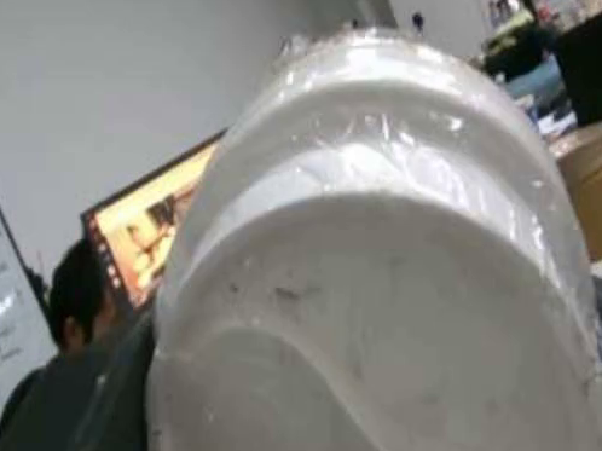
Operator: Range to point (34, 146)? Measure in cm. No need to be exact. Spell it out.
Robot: two hundred ninety centimetres
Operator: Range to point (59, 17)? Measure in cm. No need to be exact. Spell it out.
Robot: three hundred twenty-four centimetres
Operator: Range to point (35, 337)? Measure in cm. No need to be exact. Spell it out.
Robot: two hundred fifty-eight centimetres
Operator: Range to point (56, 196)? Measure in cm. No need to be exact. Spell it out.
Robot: two hundred ninety-two centimetres
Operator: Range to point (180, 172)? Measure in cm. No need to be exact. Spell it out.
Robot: one hundred thirty-four centimetres
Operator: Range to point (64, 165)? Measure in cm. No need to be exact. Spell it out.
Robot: three hundred one centimetres
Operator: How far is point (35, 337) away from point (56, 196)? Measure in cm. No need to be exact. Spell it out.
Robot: fifty-nine centimetres
